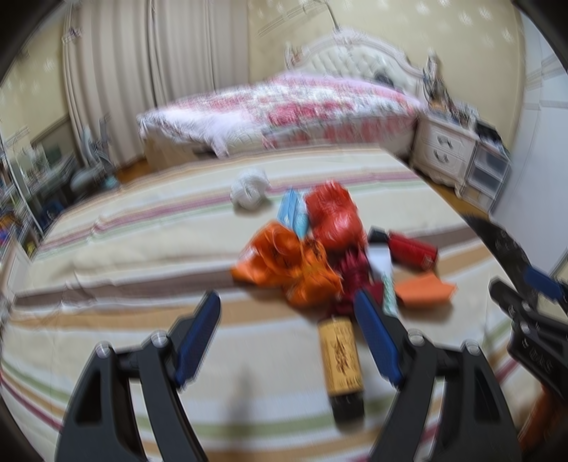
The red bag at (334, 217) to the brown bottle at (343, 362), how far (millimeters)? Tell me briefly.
About 122 mm, straight-line.
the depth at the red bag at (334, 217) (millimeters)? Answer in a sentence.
It's about 191 mm away.
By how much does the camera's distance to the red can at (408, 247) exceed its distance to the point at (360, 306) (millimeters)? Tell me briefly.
Roughly 68 mm.
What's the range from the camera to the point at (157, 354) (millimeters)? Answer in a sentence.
Its depth is about 60 mm.
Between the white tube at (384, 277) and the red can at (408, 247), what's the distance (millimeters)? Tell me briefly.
44 mm
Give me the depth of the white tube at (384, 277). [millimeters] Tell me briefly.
Close to 158 mm.
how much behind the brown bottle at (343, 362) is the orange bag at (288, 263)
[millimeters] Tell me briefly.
About 54 mm.
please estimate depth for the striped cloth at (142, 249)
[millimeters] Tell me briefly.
About 213 mm.
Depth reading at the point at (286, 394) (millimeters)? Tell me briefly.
Approximately 117 mm.
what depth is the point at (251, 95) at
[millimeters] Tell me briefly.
Maybe 1038 mm.
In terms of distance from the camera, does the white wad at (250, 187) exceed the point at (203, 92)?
No
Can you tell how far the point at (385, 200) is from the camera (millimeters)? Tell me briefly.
256 mm.
